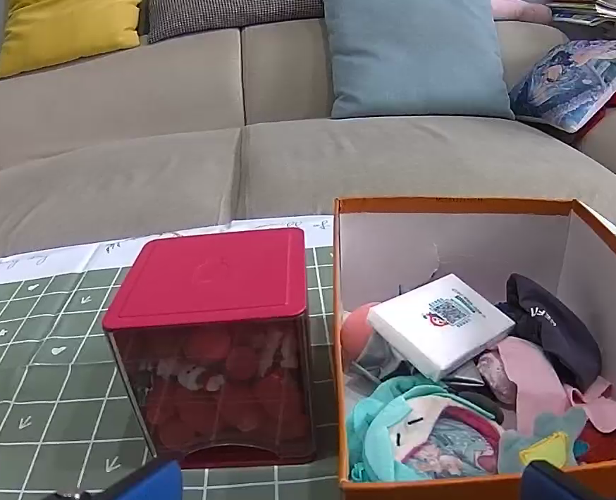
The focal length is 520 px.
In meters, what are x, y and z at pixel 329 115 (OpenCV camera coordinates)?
(0.049, -0.339, 1.293)

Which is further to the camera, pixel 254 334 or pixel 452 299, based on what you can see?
pixel 452 299

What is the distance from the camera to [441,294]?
15.24 inches

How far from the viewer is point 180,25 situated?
1.28m

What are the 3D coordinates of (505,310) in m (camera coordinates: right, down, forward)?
(0.159, 0.046, 0.403)

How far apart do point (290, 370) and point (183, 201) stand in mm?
561

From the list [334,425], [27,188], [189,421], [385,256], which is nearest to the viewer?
[189,421]

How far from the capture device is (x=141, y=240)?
674 mm

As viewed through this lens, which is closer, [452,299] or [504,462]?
[504,462]

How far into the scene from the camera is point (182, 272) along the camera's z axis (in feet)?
1.06

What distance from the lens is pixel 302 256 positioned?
1.083 feet

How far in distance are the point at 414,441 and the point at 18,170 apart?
1210 mm

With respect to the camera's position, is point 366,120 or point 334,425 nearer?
point 334,425

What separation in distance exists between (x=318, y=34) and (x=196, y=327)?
1.17m

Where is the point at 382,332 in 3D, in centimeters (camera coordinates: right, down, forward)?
(5.1, 5.6, 35.5)

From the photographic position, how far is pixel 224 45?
4.240 feet

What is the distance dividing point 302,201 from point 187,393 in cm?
49.9

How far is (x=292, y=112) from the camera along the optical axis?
129.9 cm

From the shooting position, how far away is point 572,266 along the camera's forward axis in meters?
0.42

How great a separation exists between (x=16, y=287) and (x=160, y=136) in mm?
692

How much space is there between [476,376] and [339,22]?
3.572ft

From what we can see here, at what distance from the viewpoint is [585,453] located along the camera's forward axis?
0.28 meters

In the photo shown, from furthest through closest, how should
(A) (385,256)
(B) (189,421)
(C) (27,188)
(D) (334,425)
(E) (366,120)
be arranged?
(E) (366,120) > (C) (27,188) > (A) (385,256) > (D) (334,425) > (B) (189,421)
